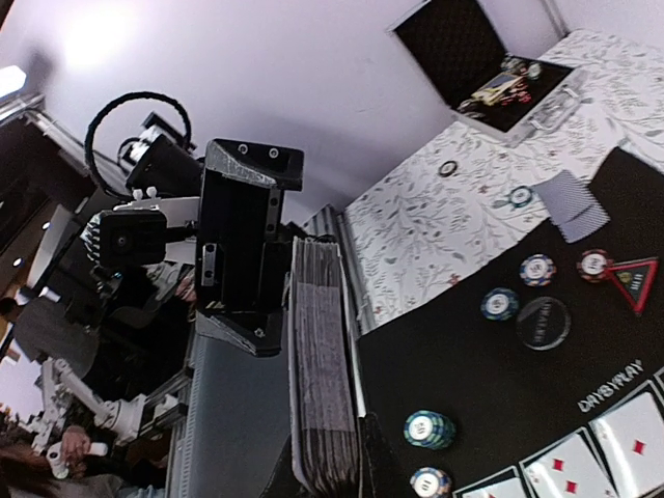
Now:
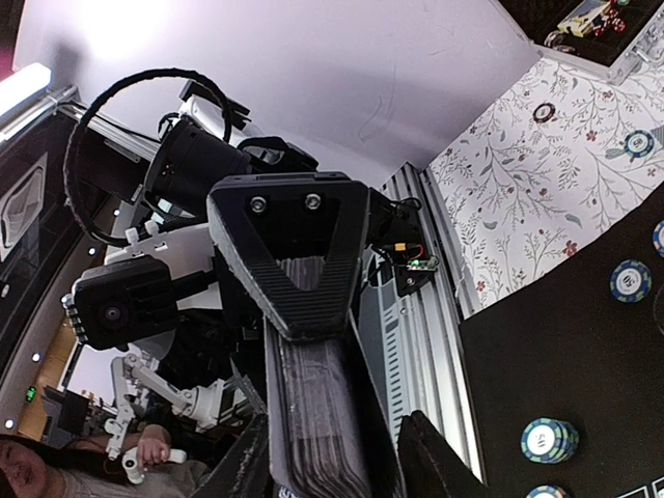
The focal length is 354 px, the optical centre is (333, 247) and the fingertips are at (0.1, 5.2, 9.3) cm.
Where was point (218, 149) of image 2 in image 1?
[186, 160]
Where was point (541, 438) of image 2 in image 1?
[420, 426]
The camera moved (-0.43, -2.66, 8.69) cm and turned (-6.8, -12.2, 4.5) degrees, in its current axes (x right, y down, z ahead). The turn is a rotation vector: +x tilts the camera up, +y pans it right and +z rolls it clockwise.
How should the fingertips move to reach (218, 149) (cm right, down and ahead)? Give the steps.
In image 1: (186, 160)
Lens distortion: too large to triangulate
Estimated depth ≈ 21.8 cm
Right of the camera ≈ -7.6 cm
Down from the camera ≈ -6.4 cm
From the fingertips = (right, down, depth) − fingertips = (-7.6, -6.4, 21.8) − (0.1, 5.2, 9.3) = (-7.7, -11.6, 12.5) cm
Between the fingers? no
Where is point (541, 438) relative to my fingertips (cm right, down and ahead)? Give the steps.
In image 1: (420, 426)
Lens distortion: too large to triangulate
Estimated depth ≈ 24.1 cm
Right of the camera ≈ 18.1 cm
Down from the camera ≈ 16.7 cm
From the fingertips = (right, down, depth) − fingertips = (18.1, 16.7, 24.1) − (0.1, 5.2, 9.3) = (18.0, 11.5, 14.8) cm
Between the fingers? no
